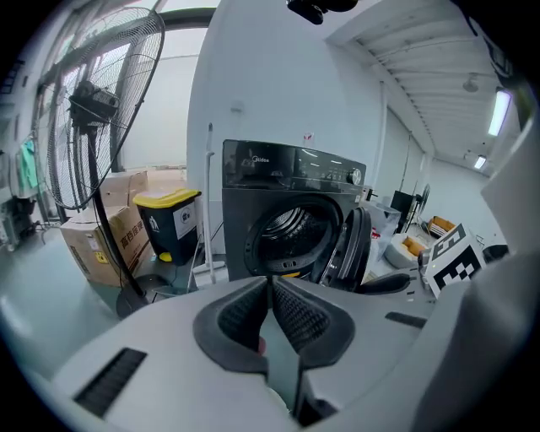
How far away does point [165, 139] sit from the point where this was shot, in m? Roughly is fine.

around 0.99 m

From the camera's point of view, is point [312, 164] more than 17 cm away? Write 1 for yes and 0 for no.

1

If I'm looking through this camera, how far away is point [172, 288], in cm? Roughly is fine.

around 67 cm

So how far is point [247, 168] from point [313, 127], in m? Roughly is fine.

around 1.20 m

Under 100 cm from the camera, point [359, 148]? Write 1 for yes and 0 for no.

0

